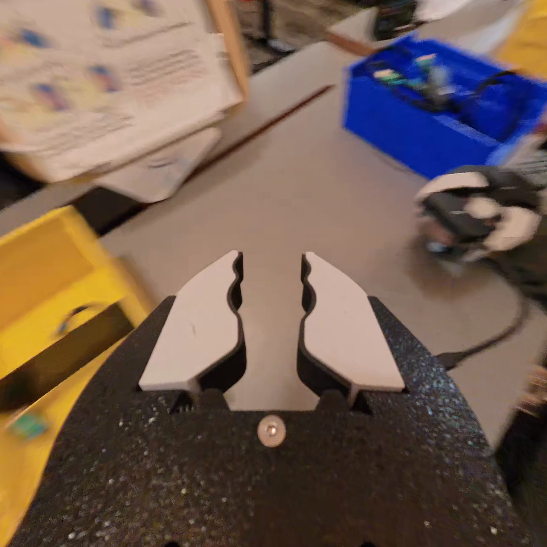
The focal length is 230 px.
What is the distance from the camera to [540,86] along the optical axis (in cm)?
38.7

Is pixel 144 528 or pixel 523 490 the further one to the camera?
pixel 523 490

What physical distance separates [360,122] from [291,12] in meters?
2.998

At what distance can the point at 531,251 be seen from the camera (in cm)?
31.1

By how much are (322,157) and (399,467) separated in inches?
19.82

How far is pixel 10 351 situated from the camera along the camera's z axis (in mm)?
309

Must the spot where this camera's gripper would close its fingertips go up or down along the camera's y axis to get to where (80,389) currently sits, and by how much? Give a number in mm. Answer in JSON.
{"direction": "down", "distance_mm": 157}

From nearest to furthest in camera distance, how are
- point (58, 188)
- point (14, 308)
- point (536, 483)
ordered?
1. point (536, 483)
2. point (14, 308)
3. point (58, 188)

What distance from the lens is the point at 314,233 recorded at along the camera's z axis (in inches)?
15.22

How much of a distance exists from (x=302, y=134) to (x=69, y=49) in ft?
1.235

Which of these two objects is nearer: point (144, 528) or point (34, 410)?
point (144, 528)

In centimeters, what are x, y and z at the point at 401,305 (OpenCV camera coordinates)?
(18.5, 4.6, 33.3)

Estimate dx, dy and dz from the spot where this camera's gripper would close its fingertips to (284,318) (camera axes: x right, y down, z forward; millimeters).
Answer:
(17, 75, 184)

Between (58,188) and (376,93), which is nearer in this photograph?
(376,93)

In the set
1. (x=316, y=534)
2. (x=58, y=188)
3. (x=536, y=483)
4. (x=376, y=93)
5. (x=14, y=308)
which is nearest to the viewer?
(x=316, y=534)

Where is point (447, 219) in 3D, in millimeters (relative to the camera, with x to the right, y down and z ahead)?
(165, -51, 218)

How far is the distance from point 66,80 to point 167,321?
1.200 feet

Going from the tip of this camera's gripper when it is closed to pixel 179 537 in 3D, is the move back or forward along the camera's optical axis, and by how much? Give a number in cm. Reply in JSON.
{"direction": "back", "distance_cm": 10.6}

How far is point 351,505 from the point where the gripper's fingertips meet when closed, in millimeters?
116

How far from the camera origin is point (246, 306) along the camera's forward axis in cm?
33.6

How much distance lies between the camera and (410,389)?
61 millimetres

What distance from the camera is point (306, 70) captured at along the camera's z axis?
0.594 metres

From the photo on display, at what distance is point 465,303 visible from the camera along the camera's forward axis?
332 mm

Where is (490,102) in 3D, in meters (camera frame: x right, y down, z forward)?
(0.415, -0.326, 0.438)

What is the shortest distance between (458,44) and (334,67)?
34.4cm

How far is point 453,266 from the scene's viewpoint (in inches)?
14.04

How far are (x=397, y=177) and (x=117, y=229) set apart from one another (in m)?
0.518
